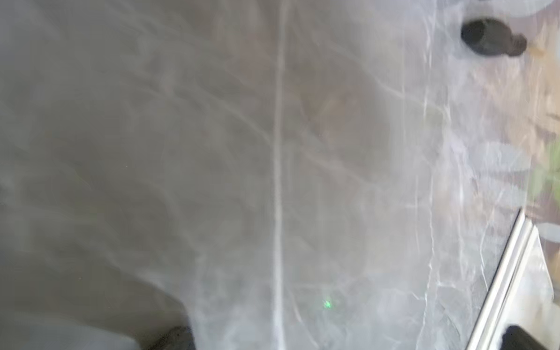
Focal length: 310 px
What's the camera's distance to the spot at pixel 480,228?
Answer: It's 8.8 in away.
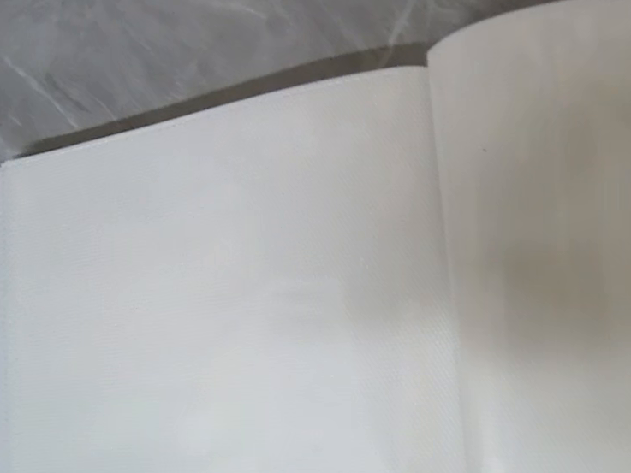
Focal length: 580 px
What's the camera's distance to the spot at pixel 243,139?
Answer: It's 7.9 in away.
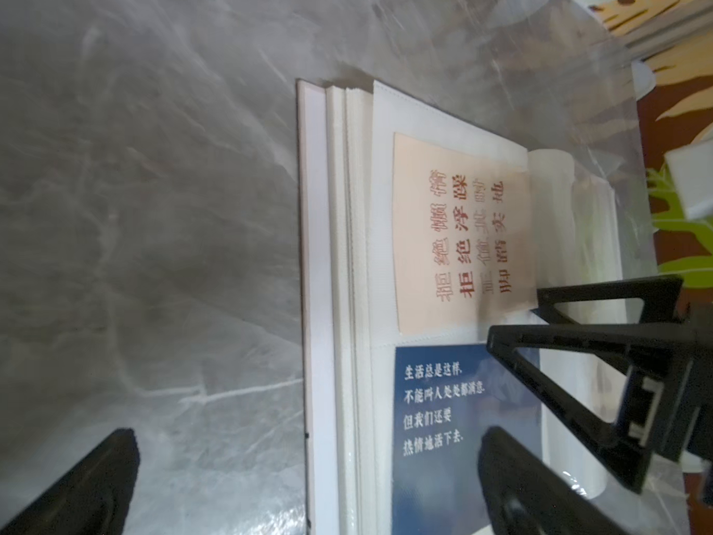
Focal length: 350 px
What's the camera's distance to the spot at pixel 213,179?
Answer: It's 5.1 in away.
